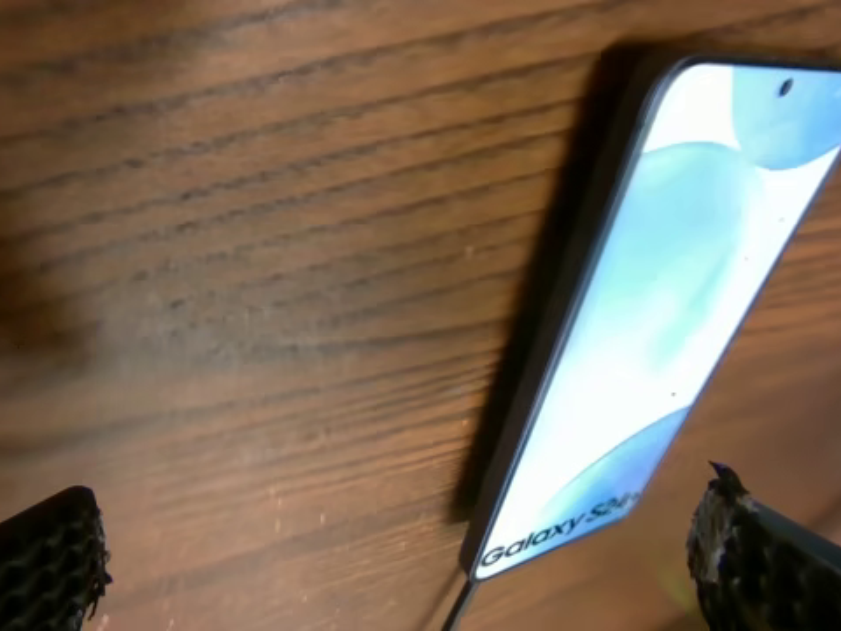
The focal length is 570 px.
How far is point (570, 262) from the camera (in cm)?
12.1
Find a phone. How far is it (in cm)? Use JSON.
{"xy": [736, 125], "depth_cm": 10.9}
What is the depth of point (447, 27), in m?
0.092
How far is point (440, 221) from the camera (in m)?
0.114
